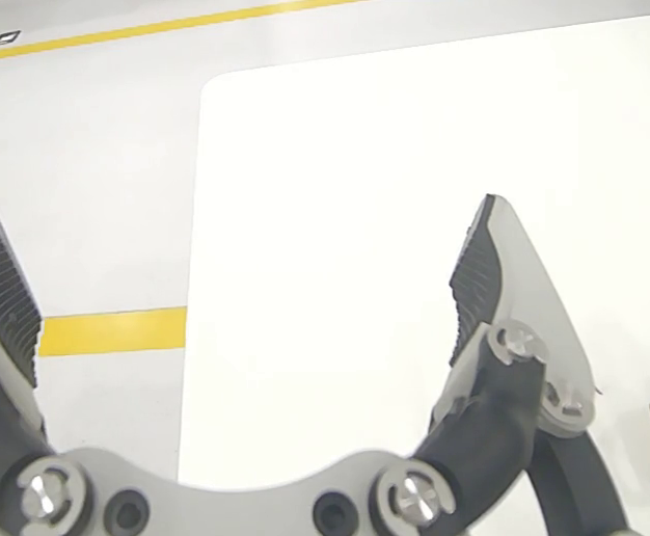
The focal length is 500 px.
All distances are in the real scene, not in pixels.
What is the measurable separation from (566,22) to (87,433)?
190.9 cm

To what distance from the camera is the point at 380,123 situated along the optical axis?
16.40 inches

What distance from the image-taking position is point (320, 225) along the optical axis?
0.362 metres

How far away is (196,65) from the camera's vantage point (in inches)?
67.25

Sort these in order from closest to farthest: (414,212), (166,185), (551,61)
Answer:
(414,212)
(551,61)
(166,185)

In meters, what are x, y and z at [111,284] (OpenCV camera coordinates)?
(-0.519, 0.047, 1.179)

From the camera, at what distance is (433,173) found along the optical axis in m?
0.384

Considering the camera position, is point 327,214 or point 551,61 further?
point 551,61

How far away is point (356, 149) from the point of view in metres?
0.402

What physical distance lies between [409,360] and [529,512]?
0.087 meters

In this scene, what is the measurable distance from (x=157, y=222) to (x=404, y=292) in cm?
107.9

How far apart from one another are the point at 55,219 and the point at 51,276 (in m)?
0.202

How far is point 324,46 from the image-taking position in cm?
174.8

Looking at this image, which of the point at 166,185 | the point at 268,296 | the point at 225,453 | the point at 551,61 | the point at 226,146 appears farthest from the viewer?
the point at 166,185

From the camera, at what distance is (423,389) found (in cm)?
29.9

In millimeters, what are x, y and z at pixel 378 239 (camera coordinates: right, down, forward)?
(36, -20, 354)

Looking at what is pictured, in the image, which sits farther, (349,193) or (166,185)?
(166,185)

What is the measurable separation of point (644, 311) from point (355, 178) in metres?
0.194

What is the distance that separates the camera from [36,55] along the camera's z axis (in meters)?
1.833

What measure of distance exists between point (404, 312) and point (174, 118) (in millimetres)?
1416

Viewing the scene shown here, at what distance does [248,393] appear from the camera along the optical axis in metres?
0.299

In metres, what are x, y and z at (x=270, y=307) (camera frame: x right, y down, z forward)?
(-0.035, 0.025, 0.327)

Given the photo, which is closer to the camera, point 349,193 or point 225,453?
point 225,453
